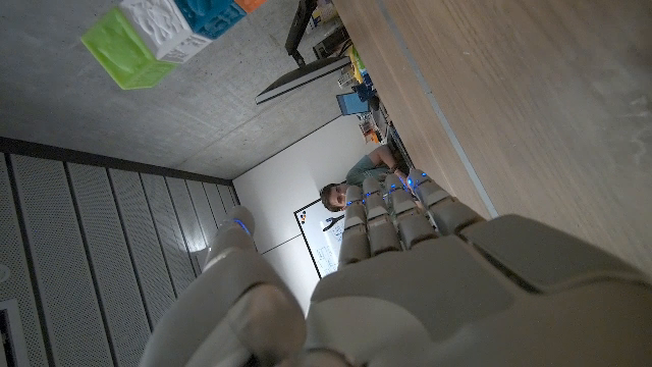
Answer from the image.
Q1. Measured from the camera, is the spot at (549, 24) farther than the spot at (274, 244)? Return JSON.
A1. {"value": false}

Q2. Measured from the camera, is the spot at (150, 198) farther than the spot at (80, 108)? Return JSON.
A2. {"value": true}

Q3. Measured from the camera, is the spot at (277, 132) farther than the spot at (292, 203)? Return JSON.
A3. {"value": false}

Q4. At what distance from the camera does the spot at (580, 37) appear, in m? Return JSON.
A4. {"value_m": 0.11}

Q5. Give an estimate of the distance between the spot at (274, 244) and the spot at (292, 203). (Unit: m) Return JSON.
A5. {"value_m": 0.46}

Q6. Distance from the spot at (150, 198) to the spot at (549, 24), in m? Return JSON.
A6. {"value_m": 2.08}

Q7. how far between the spot at (277, 132) and the spot at (580, 37)
(Unit: m) Return JSON.
A7. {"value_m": 2.13}

